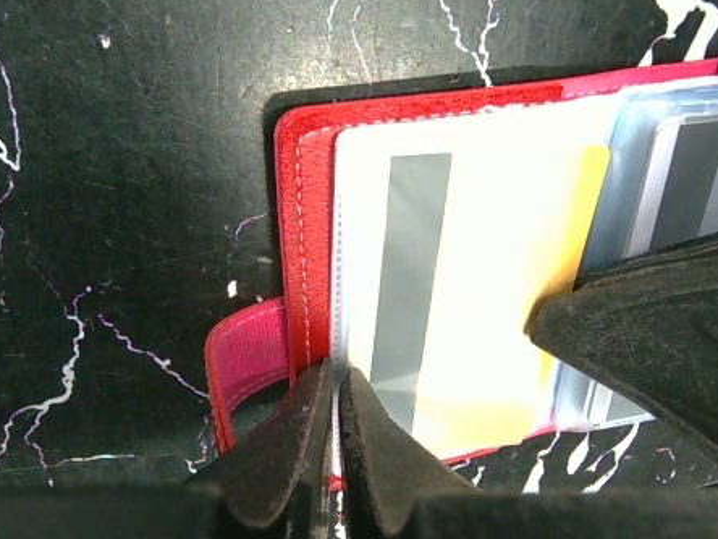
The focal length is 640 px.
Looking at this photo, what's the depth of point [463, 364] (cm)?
Approx. 15.6 centimetres
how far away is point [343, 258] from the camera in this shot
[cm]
Approx. 13.2 centimetres
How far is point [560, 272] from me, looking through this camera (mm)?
Approx. 151 millimetres
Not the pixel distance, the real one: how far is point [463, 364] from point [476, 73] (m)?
Approx. 0.069 metres
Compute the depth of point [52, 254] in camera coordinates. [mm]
Approx. 116 millimetres
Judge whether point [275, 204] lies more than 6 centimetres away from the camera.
Yes
